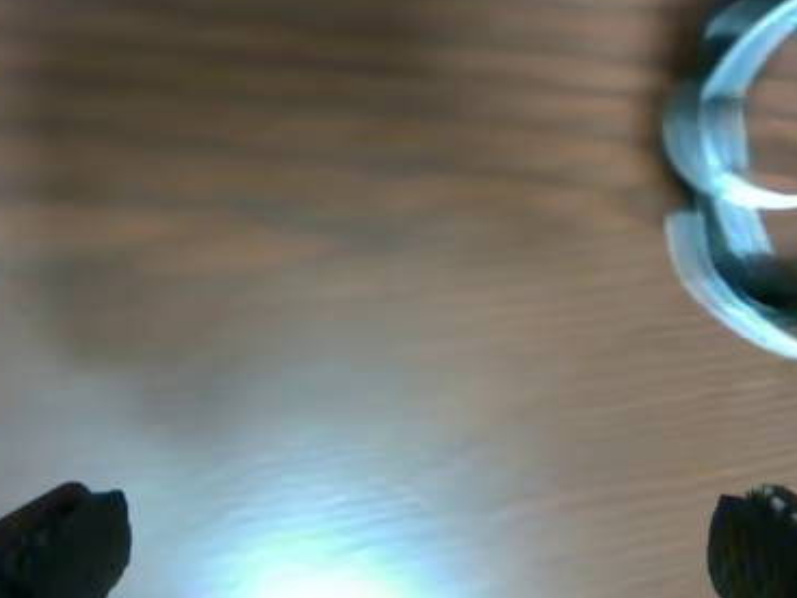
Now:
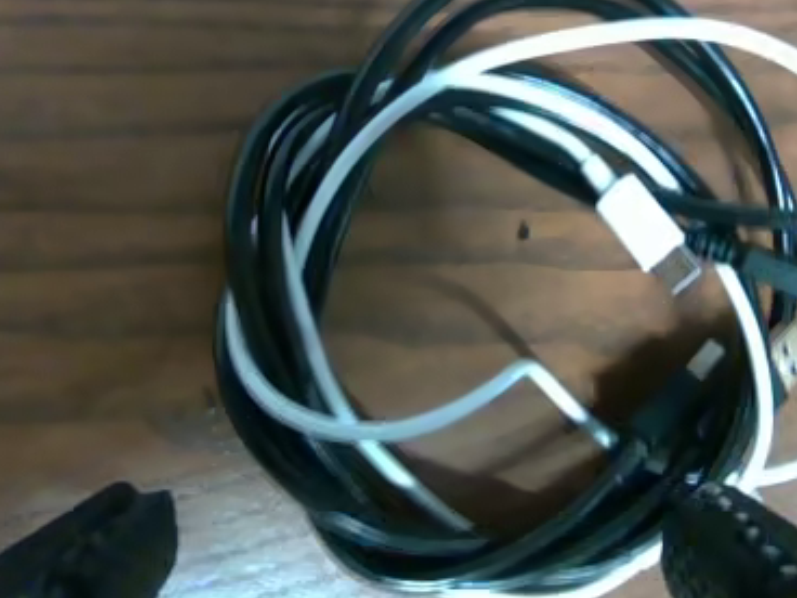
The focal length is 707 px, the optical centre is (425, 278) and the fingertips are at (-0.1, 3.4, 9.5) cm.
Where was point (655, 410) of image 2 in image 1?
out of view
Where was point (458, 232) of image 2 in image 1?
[789, 99]
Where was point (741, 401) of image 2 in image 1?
out of view
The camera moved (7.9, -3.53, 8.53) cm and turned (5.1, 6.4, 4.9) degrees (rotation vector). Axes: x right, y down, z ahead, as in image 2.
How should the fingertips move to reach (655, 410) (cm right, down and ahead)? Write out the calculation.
In image 1: out of view, so can't triangulate
Depth by eye ≈ 15.7 cm
Right of the camera = (x − centre x) × depth ÷ focal length = (655 − 425) × 15.7 ÷ 707 = 5.1 cm
Down from the camera = (y − centre y) × depth ÷ focal length = (410 − 278) × 15.7 ÷ 707 = 2.9 cm
Offset = (right, down, depth) − fingertips = (5.1, 2.9, 15.7) − (-0.1, 3.4, 9.5) = (5.2, -0.5, 6.2) cm
Would closing now pinch that exact spot? no
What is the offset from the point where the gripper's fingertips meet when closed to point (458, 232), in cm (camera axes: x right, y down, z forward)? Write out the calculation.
In image 1: (789, 99)
Lens distortion: small
With the camera's turn undone = (789, 99) rotated by (-5.1, -6.4, -4.9) degrees = (676, 146)
Parallax in x = 676 − 458 = 218 px
Pixels from centre = 676 − 425 = 251 px
Depth = (focal length × move right − pixels from centre × move ahead) ÷ parallax = (707 × 7.9 − 251 × 8.53) ÷ 218 = (5585.3 − 2141.03) ÷ 218 = 3444.27 ÷ 218 = 15.8 cm
Right of the camera = (x − centre x) × depth ÷ focal length = (458 − 425) × 15.8 ÷ 707 = 0.7 cm
Down from the camera = (y − centre y) × depth ÷ focal length = (232 − 278) × 15.8 ÷ 707 = -1.0 cm
Offset = (right, down, depth) − fingertips = (0.7, -1.0, 15.8) − (-0.1, 3.4, 9.5) = (0.8, -4.4, 6.3) cm
Would closing now pinch that exact spot? no
